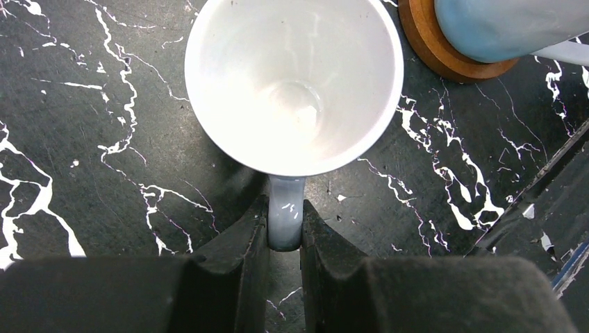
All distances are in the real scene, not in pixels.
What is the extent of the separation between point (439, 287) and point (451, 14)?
0.210 m

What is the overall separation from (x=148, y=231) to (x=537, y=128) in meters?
0.297

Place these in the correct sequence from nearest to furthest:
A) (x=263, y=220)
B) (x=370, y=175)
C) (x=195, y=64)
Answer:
(x=195, y=64)
(x=263, y=220)
(x=370, y=175)

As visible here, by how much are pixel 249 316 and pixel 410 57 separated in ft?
0.666

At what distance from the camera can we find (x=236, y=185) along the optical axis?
0.580 feet

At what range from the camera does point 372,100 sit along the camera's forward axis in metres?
0.100

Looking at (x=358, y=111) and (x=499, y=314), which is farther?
(x=358, y=111)

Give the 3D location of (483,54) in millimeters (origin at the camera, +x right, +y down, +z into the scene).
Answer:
(128, -76, 195)

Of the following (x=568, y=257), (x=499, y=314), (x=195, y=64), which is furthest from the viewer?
(x=568, y=257)

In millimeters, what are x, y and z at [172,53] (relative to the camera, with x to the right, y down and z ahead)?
(-66, -66, 169)

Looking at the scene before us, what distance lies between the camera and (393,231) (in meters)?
0.203

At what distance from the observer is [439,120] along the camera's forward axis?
0.215m

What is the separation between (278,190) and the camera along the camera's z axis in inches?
4.99

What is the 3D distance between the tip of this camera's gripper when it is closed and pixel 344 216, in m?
0.060

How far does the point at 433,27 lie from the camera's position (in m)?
0.201

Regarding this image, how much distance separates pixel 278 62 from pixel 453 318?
108mm

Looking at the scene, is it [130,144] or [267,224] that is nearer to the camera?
[267,224]

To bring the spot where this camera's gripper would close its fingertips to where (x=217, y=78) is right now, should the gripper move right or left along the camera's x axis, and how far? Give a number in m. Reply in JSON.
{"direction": "left", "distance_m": 0.022}

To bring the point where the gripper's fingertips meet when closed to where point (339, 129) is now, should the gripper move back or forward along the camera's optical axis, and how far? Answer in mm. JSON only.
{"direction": "back", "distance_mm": 34}

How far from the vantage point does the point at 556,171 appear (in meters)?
0.247

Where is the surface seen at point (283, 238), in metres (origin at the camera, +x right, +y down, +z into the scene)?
(-0.002, 0.029, 0.126)

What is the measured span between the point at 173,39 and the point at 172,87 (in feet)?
0.091

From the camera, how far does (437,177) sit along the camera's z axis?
21.3 cm

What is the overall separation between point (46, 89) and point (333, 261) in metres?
0.170

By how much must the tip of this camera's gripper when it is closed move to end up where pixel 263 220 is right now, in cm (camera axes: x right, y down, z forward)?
(-0.7, 0.2, -3.4)

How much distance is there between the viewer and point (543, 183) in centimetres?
24.2

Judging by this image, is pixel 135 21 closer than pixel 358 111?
No
